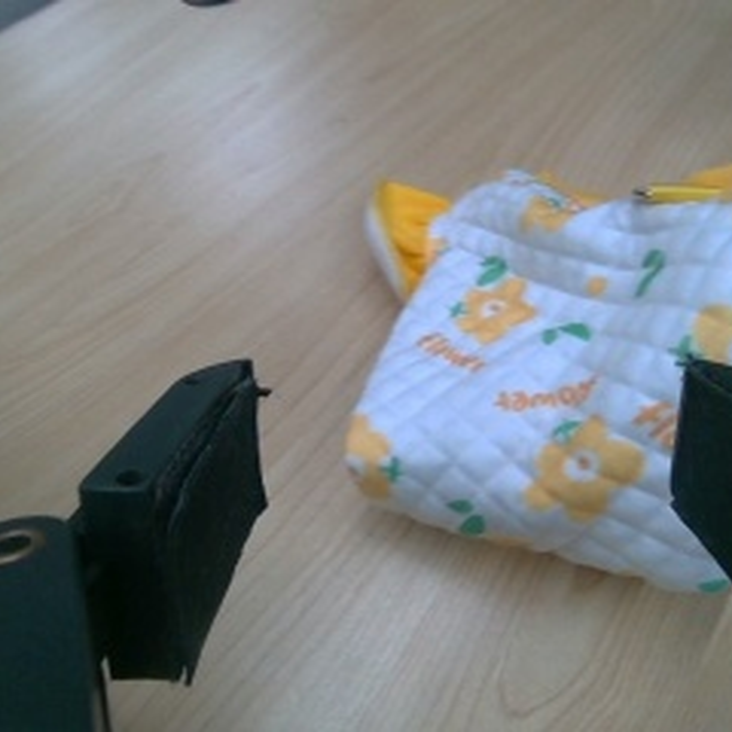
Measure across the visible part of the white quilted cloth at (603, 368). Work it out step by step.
Actual size: about 10.3 cm
Endpoints: (528, 546), (672, 206)
Size in pixels = sqrt((672 - 528)^2 + (546 - 206)^2) = 369 px
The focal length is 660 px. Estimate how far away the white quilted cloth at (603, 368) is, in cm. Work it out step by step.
Depth = focal length * actual size / size in pixels = 660 * 10.3 / 369 = 18.4 cm
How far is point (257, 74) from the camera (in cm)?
37.6
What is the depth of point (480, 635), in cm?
20.1
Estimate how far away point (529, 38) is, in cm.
37.6
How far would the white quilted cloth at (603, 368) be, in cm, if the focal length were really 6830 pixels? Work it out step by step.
Depth = focal length * actual size / size in pixels = 6830 * 10.3 / 369 = 190.6 cm
